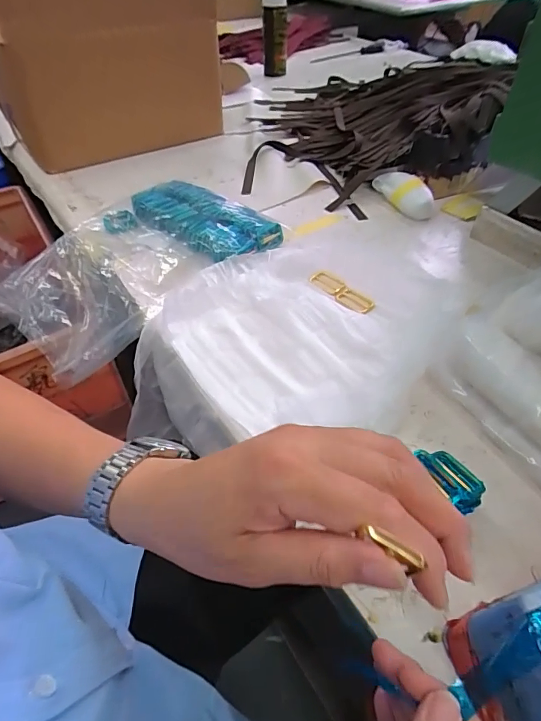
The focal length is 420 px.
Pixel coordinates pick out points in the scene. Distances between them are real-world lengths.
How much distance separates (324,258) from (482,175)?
0.333 m

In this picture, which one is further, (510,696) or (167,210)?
(167,210)

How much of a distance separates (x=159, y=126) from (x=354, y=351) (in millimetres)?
1084

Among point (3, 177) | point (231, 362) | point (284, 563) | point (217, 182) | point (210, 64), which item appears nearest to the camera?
point (284, 563)

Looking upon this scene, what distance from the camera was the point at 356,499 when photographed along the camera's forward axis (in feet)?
0.593

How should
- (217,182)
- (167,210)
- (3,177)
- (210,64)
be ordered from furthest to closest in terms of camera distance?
(3,177), (210,64), (217,182), (167,210)

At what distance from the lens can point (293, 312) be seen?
1.551 ft

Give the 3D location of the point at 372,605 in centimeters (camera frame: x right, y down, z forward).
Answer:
(7.2, 17.3, 29.6)

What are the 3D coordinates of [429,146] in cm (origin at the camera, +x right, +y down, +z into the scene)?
(24.9, -33.6, 67.5)

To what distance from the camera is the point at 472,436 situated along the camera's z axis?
39.0cm

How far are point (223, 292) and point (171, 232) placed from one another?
16.7 centimetres

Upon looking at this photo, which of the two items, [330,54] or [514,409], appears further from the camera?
[330,54]

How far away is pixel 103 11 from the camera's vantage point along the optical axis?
739 millimetres

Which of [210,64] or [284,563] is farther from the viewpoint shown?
[210,64]

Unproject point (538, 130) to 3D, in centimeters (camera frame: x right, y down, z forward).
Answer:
(23.9, -20.4, 38.2)

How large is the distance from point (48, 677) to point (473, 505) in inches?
11.30

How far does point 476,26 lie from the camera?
166.5 cm

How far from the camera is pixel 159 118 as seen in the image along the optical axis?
3.894ft

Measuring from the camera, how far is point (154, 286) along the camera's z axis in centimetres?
54.9

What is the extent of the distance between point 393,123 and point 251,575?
87.9cm

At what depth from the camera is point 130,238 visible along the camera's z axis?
62.0cm

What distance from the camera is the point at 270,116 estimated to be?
1015mm

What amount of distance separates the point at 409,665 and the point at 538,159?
0.429m
